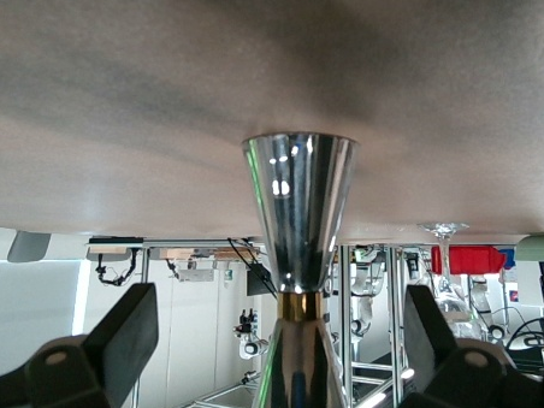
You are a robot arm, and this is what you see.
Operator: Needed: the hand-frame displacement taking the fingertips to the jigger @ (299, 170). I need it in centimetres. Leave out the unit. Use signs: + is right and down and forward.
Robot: +0.7, -5.4, -1.5
